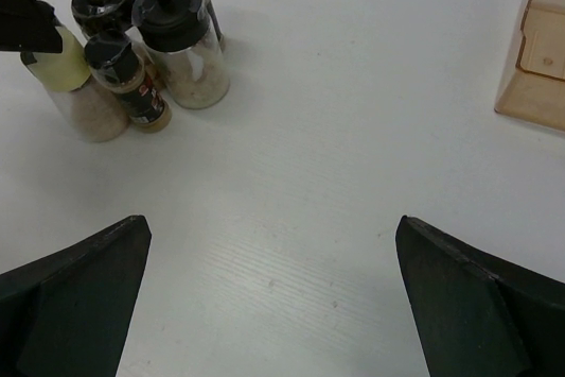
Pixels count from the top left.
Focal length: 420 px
Would the yellow cap located at (65,71) remain out ahead of the end effector after it moves 0.13 meters forward?
Answer: yes
What distance along the pointing axis separates the jaws from the jar located at (117,66) in meters?
Answer: 0.197 meters
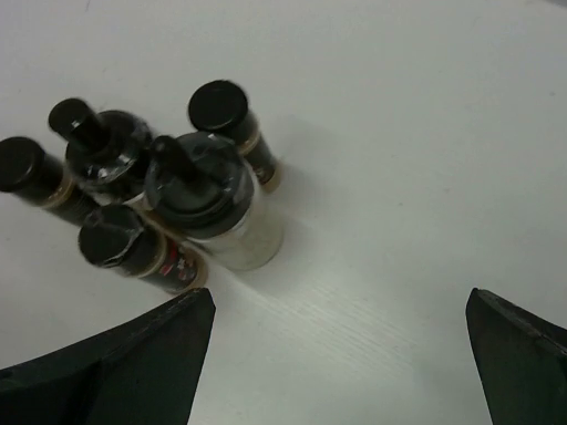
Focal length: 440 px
Would the black-topped bottle located at (22,170) remain out ahead of the end effector after it moves 0.05 meters forward?
Answer: yes
